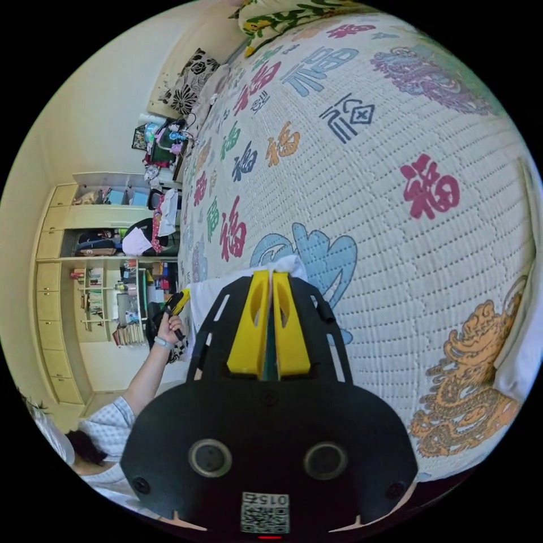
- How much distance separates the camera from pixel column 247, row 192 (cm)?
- 29.6 centimetres
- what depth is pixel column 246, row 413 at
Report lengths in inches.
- 1.6 inches
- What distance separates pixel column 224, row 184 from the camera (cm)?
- 38.9 centimetres
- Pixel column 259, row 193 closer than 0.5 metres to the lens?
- yes
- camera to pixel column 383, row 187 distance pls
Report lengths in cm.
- 11.8 centimetres
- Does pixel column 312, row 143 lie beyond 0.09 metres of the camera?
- yes
